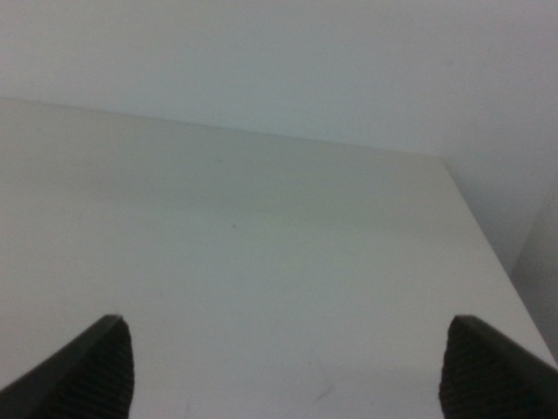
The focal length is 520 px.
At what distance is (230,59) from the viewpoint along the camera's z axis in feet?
1.981

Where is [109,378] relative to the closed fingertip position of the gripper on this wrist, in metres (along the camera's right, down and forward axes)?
(-0.036, 0.001, -0.017)

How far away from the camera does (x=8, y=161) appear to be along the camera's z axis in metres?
0.484

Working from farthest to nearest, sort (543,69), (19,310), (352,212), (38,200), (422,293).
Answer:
(543,69)
(352,212)
(38,200)
(422,293)
(19,310)

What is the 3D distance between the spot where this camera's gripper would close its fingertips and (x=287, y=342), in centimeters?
23.0

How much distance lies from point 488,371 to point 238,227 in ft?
1.171

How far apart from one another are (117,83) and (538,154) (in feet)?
1.697

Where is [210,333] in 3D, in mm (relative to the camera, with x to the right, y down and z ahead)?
(-44, 80, 339)

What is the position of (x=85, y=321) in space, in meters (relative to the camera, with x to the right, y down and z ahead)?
(-0.122, 0.071, 0.329)

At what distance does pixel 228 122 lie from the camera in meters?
0.645

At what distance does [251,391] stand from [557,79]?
518mm

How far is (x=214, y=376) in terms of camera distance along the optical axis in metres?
0.309

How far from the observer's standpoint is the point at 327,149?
62.4cm

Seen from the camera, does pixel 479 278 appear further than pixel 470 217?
No

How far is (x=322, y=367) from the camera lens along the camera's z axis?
0.327 metres

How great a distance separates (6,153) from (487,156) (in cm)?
54.3

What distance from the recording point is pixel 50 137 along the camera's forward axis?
0.538 metres

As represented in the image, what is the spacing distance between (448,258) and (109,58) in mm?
431

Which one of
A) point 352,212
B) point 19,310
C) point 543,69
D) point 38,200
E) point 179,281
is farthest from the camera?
point 543,69

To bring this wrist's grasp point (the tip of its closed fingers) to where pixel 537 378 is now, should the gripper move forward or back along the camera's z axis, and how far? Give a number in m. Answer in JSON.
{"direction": "back", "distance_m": 0.030}

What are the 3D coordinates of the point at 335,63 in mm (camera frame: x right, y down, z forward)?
(64, -167, 604)

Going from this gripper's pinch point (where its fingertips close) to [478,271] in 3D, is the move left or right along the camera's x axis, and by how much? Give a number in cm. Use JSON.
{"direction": "right", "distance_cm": 16.5}

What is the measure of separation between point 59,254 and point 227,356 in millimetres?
152

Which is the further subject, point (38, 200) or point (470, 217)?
point (470, 217)

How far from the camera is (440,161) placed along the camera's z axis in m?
0.647

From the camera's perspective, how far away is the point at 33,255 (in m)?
0.376

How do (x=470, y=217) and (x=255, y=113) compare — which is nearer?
(x=470, y=217)
